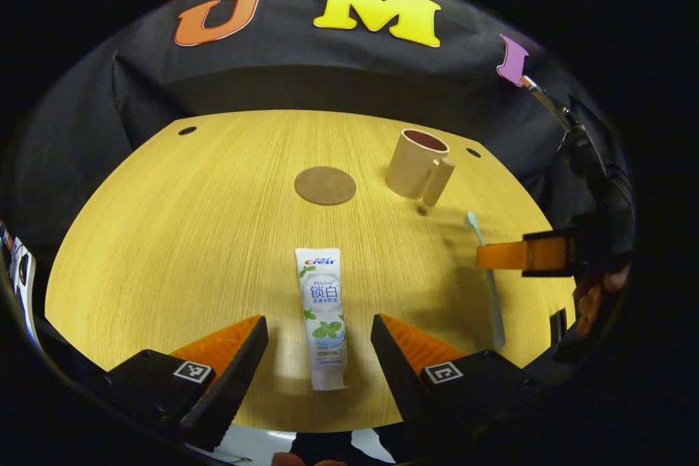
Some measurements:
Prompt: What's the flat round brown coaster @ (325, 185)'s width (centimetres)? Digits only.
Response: 9.4

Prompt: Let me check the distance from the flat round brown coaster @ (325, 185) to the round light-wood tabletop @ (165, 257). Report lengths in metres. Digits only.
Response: 0.248

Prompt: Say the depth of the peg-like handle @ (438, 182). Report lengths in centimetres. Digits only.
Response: 23.6

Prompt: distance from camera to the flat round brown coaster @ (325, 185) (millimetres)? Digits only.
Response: 309

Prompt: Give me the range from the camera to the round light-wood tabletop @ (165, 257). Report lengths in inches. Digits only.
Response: 8.2

